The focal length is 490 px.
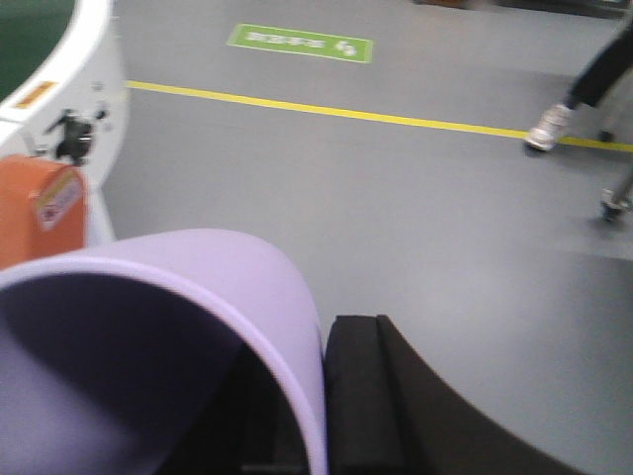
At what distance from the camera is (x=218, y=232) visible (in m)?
0.136

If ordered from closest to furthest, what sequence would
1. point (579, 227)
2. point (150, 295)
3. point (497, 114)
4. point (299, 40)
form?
1. point (150, 295)
2. point (579, 227)
3. point (497, 114)
4. point (299, 40)

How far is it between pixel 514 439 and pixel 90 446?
0.117 m

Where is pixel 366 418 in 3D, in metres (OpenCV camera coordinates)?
(0.008, 0.032, 0.077)

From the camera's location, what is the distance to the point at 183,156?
77.12 inches

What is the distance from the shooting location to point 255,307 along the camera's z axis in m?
0.093

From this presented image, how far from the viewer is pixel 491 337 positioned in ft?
4.828

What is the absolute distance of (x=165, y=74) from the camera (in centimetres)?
238.2

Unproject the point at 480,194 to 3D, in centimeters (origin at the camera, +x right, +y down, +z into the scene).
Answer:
(64.8, -9.4, 191.2)

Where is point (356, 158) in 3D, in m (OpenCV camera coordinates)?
(0.175, -0.248, 2.023)

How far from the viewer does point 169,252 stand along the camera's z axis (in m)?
0.102

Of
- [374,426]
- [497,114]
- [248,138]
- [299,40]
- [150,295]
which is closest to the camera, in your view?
[374,426]

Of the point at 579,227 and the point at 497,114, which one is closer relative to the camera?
the point at 579,227

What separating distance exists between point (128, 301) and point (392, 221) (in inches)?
65.95

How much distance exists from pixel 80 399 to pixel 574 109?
236.6 centimetres

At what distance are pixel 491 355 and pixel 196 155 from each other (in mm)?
1302

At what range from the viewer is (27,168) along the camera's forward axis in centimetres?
65.6

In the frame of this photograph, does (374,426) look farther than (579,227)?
No

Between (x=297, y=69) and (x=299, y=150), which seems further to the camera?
(x=297, y=69)

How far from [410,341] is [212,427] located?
1.434 metres

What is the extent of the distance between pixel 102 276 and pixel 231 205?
1683 millimetres

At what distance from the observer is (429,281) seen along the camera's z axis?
1.603m

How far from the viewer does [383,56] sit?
266.7 centimetres
